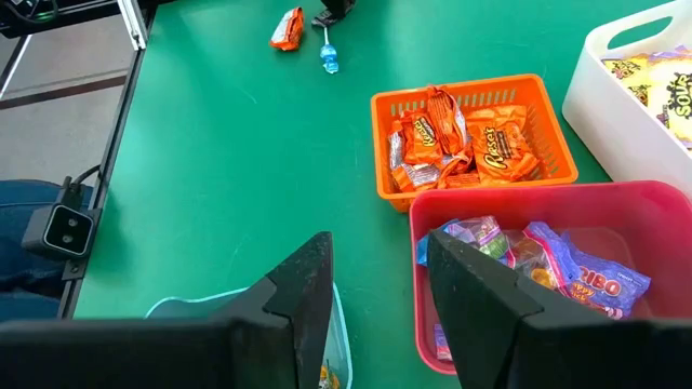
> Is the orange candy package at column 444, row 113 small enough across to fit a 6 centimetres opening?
Yep
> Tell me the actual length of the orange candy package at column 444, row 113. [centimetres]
6.3 centimetres
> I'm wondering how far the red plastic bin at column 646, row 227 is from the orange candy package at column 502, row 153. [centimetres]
11.7 centimetres
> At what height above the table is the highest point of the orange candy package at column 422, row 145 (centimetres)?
4.5 centimetres
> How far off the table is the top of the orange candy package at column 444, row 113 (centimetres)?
6.1 centimetres
